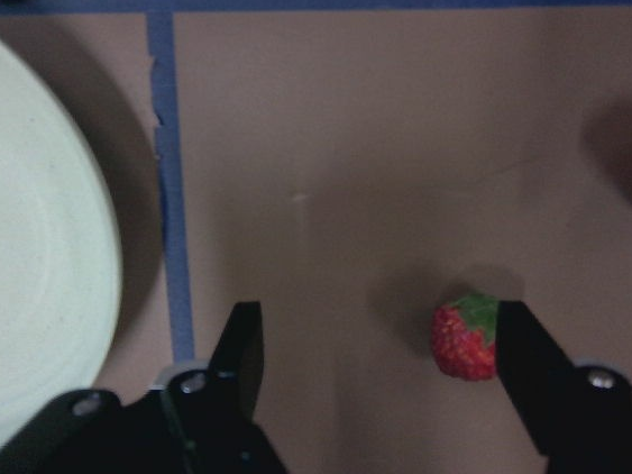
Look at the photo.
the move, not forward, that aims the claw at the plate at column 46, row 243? left 12.7 cm, up 1.3 cm
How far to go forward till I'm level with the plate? approximately 4.6 cm
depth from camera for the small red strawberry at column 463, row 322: approximately 18.9 cm
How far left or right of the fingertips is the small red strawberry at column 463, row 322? right 3.2 cm
